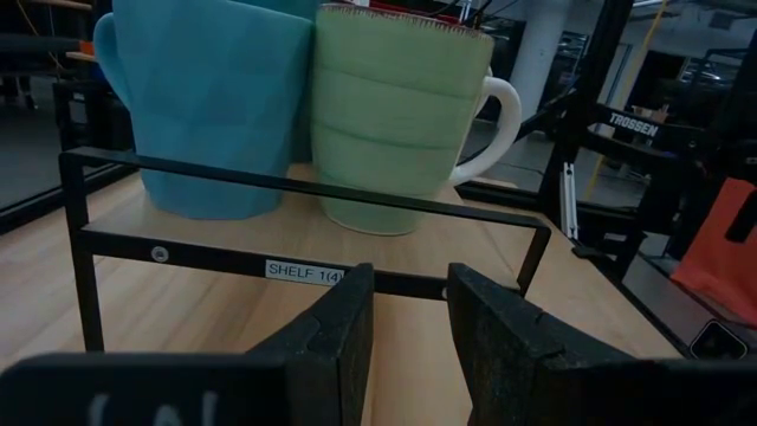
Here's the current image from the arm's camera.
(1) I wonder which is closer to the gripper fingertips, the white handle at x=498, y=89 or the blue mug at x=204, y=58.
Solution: blue mug
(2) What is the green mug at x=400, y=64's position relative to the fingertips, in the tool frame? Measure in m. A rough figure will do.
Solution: left: 0.00, up: 0.06, forward: 0.08
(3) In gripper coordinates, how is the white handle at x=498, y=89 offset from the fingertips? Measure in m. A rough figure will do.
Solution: right: 0.05, up: 0.05, forward: 0.13
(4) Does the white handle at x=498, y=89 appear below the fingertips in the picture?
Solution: no
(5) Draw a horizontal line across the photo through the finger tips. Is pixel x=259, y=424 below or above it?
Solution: below
